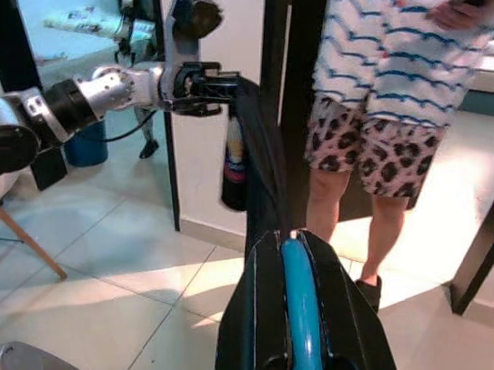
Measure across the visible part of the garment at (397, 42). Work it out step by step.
Real size ≈ 33.8 cm
Edges: (323, 29), (479, 57)
Apparent size = √((479 − 323)² + (57 − 29)²) = 158 px
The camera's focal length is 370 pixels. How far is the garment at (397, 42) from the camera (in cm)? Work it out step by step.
Distance = focal length × real size / apparent size = 370 × 33.8 / 158 = 79.2 cm
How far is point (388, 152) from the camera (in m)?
0.876
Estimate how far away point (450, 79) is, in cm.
78.5
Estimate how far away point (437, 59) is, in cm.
76.8
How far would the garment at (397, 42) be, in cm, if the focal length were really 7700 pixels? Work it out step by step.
Distance = focal length × real size / apparent size = 7700 × 33.8 / 158 = 1647.2 cm
